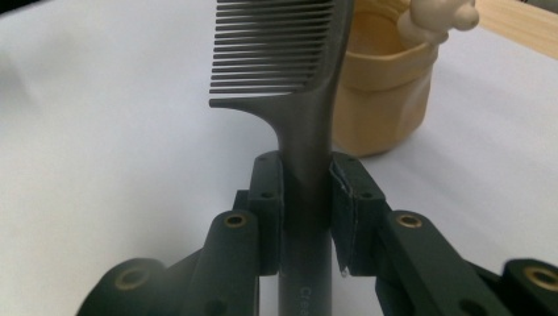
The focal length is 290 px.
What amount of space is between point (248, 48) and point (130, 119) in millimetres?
193

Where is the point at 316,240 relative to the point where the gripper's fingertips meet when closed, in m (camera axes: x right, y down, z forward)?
(0.003, 0.019, -0.023)

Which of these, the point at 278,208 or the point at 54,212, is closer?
the point at 278,208

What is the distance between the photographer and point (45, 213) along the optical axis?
19.8 centimetres

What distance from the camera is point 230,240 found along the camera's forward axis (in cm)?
6.3

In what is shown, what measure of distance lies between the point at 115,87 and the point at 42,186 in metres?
0.105

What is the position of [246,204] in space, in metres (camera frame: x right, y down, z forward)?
(-0.009, 0.013, 0.080)

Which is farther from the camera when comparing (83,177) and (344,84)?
(83,177)

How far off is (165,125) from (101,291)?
19.4 cm

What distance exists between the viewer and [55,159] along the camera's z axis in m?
0.224

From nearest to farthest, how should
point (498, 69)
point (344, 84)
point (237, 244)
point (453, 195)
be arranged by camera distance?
point (237, 244) → point (344, 84) → point (453, 195) → point (498, 69)

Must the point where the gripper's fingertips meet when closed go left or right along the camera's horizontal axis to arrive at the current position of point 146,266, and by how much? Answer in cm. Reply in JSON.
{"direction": "left", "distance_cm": 3.6}

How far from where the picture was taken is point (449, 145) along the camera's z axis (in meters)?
0.194

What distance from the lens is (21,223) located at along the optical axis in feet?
0.640

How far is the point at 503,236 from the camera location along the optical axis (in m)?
0.158

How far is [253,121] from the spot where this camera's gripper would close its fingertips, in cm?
12.0

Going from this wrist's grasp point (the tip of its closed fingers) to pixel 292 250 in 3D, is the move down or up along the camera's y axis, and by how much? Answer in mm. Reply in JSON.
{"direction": "down", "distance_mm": 22}

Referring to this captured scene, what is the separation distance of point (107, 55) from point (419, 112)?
300mm

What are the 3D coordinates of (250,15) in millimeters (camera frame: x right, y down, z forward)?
(-8, -42, 85)

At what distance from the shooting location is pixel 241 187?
19.3 centimetres

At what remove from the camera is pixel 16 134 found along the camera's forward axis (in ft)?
0.799

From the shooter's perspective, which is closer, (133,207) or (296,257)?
(296,257)

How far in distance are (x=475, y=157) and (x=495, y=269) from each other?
7.2 cm

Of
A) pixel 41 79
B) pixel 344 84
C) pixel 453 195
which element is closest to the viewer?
pixel 344 84

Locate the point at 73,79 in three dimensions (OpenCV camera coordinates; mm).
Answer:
(-202, -76, 279)

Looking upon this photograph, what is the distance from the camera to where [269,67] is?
85mm

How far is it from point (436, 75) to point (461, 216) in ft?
0.399
